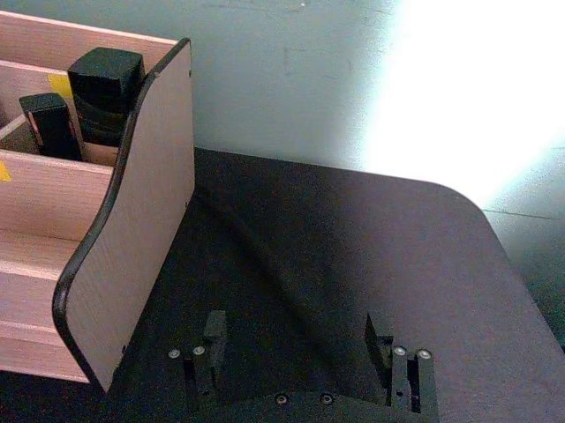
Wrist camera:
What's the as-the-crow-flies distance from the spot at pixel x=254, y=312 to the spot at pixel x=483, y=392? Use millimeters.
160mm
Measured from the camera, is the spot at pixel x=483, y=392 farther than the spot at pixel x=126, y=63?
yes
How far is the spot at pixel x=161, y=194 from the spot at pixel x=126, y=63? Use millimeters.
87mm
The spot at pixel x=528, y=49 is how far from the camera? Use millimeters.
320mm
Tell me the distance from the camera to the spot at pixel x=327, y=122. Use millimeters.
378mm
